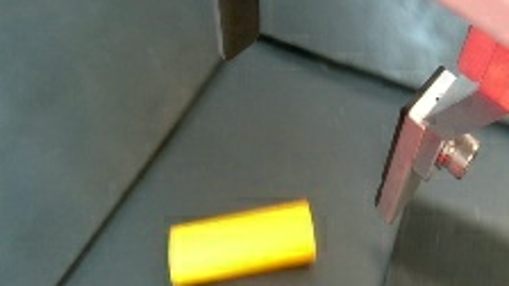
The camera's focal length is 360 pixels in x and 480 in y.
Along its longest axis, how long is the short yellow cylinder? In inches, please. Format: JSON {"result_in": 3.9}
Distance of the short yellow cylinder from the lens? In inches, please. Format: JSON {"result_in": 9.7}
